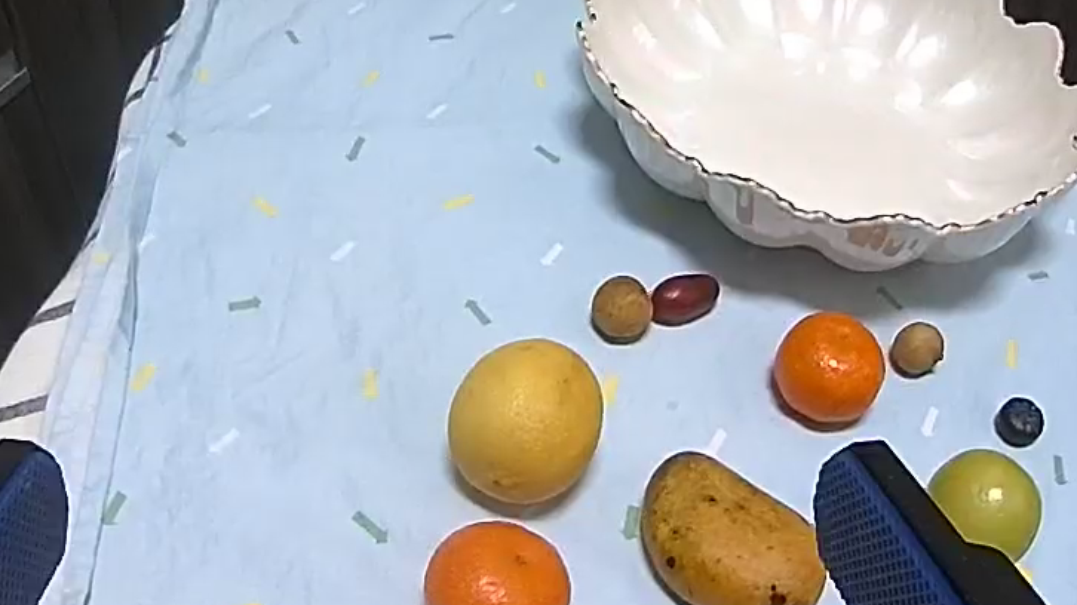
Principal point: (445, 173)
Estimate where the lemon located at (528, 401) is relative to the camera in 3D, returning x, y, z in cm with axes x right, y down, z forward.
(3.0, 7.1, 29.7)

